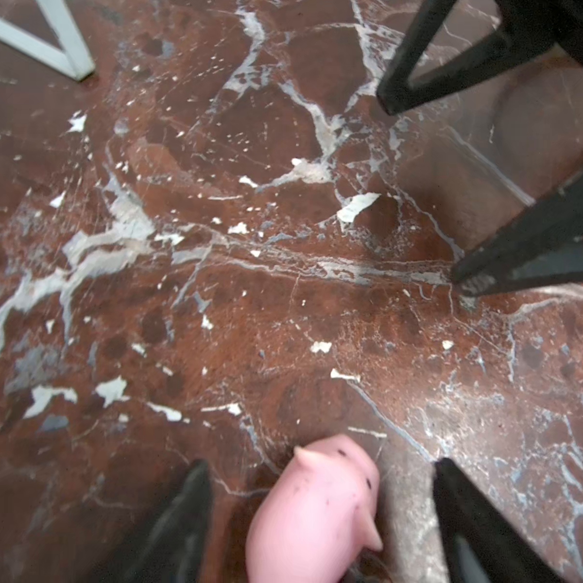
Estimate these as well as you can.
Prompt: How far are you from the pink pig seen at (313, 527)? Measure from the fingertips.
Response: 0.4 in.

